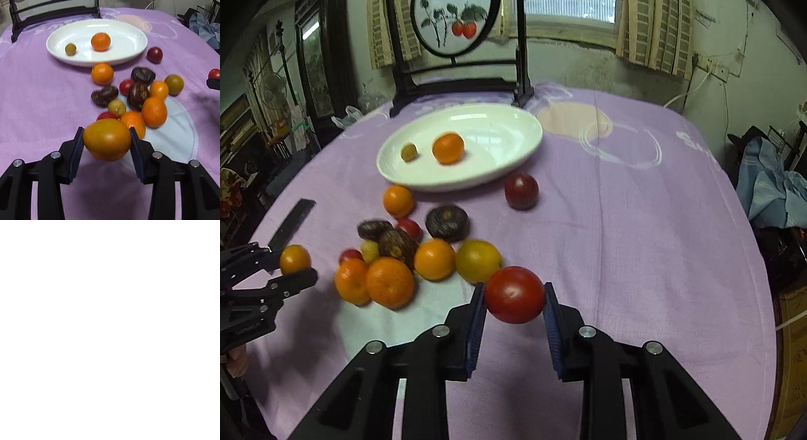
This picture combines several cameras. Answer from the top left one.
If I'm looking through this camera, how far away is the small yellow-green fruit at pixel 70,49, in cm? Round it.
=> Close to 27 centimeters.
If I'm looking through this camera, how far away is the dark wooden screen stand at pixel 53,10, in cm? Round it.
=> Close to 40 centimeters.
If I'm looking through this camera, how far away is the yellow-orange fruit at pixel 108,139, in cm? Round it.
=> Close to 9 centimeters.
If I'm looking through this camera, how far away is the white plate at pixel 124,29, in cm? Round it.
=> Close to 36 centimeters.
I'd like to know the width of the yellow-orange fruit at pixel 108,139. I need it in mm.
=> Something like 37 millimeters.
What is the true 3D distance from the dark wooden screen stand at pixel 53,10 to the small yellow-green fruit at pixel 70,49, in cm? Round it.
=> roughly 30 centimeters
